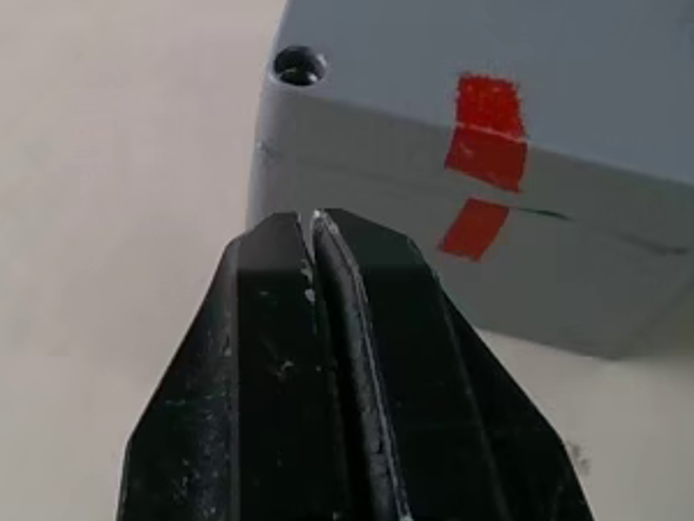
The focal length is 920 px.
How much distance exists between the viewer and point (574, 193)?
13.8cm

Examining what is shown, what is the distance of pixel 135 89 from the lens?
196 millimetres

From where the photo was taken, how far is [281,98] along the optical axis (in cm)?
12.9

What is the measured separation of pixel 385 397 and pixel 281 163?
7.6 centimetres

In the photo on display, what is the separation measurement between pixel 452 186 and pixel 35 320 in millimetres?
82

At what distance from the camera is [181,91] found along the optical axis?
19.7cm

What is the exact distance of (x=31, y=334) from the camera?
0.546 ft

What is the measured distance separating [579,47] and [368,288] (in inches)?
3.16

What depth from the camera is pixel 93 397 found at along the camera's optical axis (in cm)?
16.3

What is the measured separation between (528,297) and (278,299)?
0.098 m

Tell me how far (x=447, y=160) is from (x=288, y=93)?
0.085ft

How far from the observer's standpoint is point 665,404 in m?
0.180

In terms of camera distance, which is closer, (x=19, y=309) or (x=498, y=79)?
(x=498, y=79)

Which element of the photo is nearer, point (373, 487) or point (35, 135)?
point (373, 487)

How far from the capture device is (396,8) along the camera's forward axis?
0.140m

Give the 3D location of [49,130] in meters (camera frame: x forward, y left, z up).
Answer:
(0.187, 0.063, 0.027)

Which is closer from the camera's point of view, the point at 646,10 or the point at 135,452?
the point at 135,452

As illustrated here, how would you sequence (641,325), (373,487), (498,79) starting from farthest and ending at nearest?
(641,325)
(498,79)
(373,487)

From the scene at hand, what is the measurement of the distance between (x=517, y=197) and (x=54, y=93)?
106mm

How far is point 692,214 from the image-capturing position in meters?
0.138

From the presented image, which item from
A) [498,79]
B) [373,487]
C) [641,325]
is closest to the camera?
[373,487]

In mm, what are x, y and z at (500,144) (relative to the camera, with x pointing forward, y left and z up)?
(132, -21, 17)

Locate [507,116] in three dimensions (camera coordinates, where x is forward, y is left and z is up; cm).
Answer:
(13.2, -2.3, 2.1)
